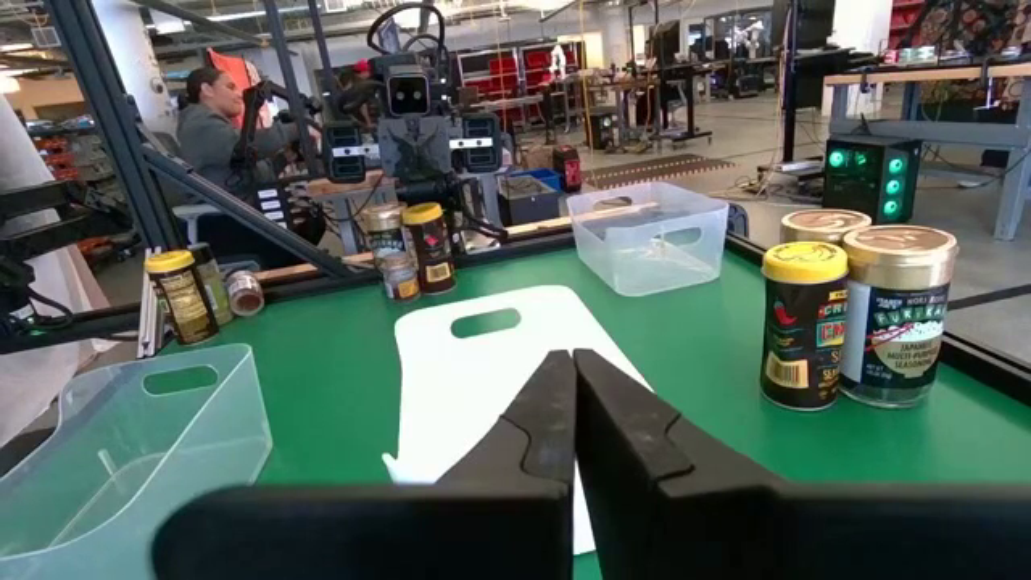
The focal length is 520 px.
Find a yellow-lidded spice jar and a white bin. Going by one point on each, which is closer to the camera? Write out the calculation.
Yellow-lidded spice jar: at (899, 255), depth: about 30.9 cm
White bin: at (650, 226), depth: about 54.1 cm
Compare the depths: 30.9 < 54.1
Closer: yellow-lidded spice jar
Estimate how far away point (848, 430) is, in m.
0.335
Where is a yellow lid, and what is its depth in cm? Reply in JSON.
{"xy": [799, 263], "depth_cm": 32.8}
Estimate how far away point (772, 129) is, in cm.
518.0
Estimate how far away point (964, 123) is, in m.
2.678
